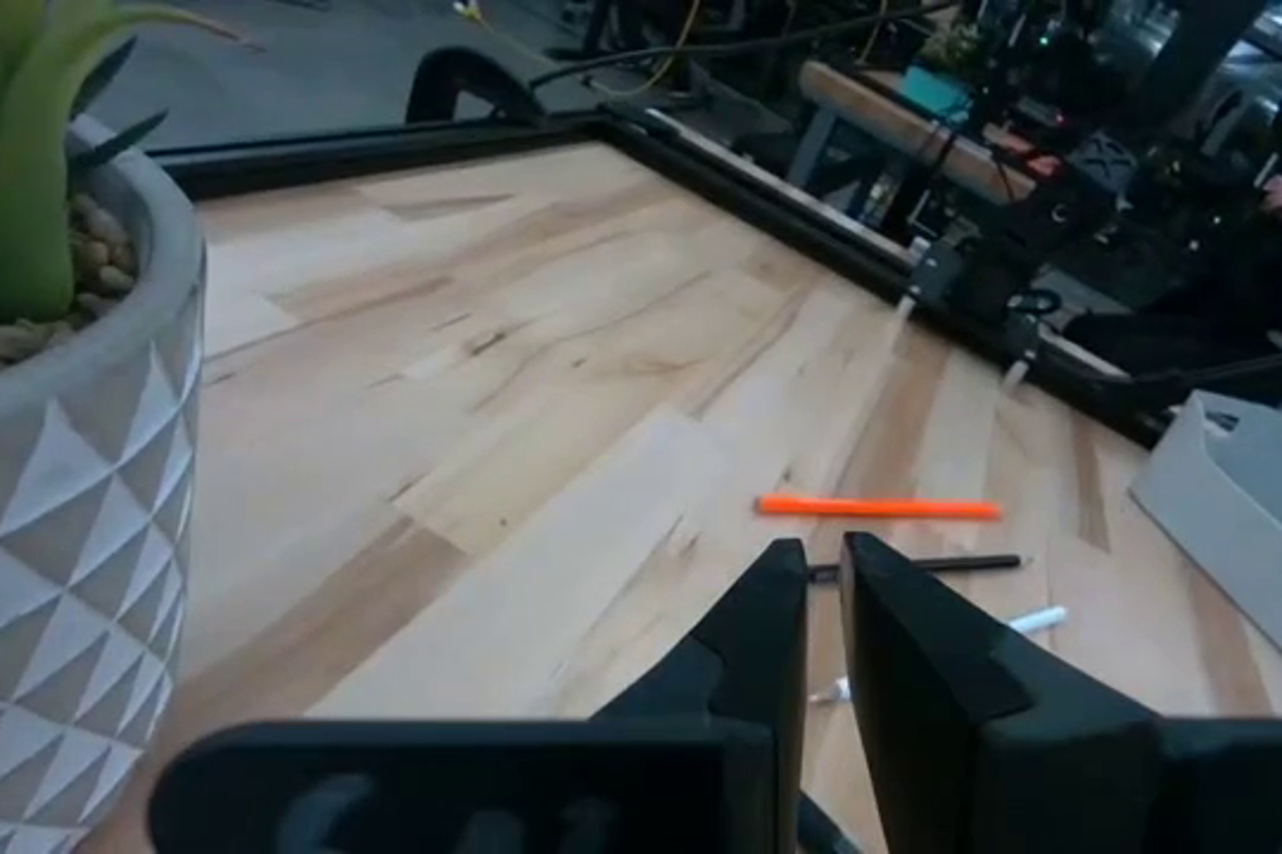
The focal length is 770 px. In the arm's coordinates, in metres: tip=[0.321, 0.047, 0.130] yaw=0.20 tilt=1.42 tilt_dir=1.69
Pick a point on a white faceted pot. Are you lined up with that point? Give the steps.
White faceted pot: at (89, 411)
Going straight down, the gripper lands: below the picture
Offset right in the picture ~ -0.098 m
Offset up in the picture ~ 0.004 m
Picture right, in the arm's axes = (cos(yaw), sin(yaw)) = (cos(0.20), sin(0.20)) = (0.980, 0.199)
Picture up, in the arm's axes = (-sin(yaw), cos(yaw)) = (-0.199, 0.980)
Move = offset right * picture right + offset up * picture up = -0.098 * (0.980, 0.199) + 0.004 * (-0.199, 0.980) = (-0.097, -0.016) m
Goal = tip + move = (0.321, 0.047) + (-0.097, -0.016) = (0.224, 0.031) m
Length of the move = sqrt((-0.097)**2 + (-0.016)**2) = 0.098 m
Lined up (within 0.02 m)? 0.098 >= 0.02, so no
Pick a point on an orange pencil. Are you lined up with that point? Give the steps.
Orange pencil: at (775, 501)
Going straight down, the gripper lands: below the picture
Offset right in the picture ~ 0.057 m
Offset up in the picture ~ 0.205 m
Picture right, in the arm's axes = (cos(yaw), sin(yaw)) = (cos(0.20), sin(0.20)) = (0.980, 0.199)
Picture up, in the arm's axes = (-sin(yaw), cos(yaw)) = (-0.199, 0.980)
Move = offset right * picture right + offset up * picture up = 0.057 * (0.980, 0.199) + 0.205 * (-0.199, 0.980) = (0.015, 0.212) m
Goal = tip + move = (0.321, 0.047) + (0.015, 0.212) = (0.336, 0.259) m
Length of the move = sqrt(0.015**2 + 0.212**2) = 0.213 m
Lined up (within 0.02 m)? 0.213 >= 0.02, so no
